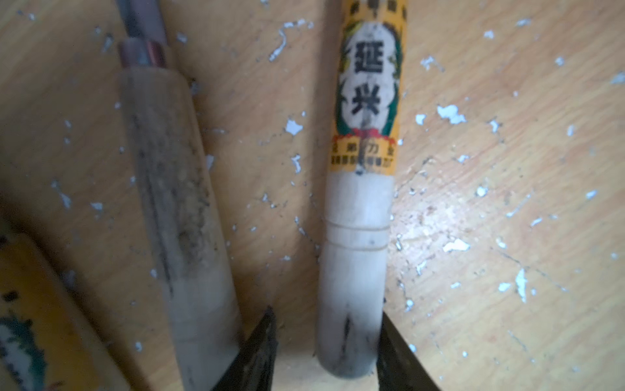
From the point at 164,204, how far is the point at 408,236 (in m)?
0.09

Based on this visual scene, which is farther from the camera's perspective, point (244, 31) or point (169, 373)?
point (169, 373)

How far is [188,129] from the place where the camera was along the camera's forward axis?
74mm

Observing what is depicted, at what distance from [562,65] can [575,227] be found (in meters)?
0.06

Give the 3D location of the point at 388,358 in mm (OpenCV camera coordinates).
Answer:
(23, 50, 73)

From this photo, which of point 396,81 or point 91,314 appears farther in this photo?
point 91,314

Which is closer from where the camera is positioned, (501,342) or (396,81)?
(396,81)

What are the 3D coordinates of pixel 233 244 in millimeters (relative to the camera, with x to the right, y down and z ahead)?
(-36, 18, 92)

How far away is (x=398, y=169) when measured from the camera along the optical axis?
0.284 ft

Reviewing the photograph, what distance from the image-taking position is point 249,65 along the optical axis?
82 mm

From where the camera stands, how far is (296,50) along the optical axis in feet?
0.27

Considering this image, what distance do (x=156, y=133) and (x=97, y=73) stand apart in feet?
0.14

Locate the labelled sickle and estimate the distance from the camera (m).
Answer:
[360,210], 0.071 m

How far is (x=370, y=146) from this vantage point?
7.0cm

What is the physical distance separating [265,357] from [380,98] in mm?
91

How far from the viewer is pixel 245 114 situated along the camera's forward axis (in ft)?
0.28

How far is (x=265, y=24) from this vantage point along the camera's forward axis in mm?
80

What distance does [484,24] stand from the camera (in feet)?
0.26
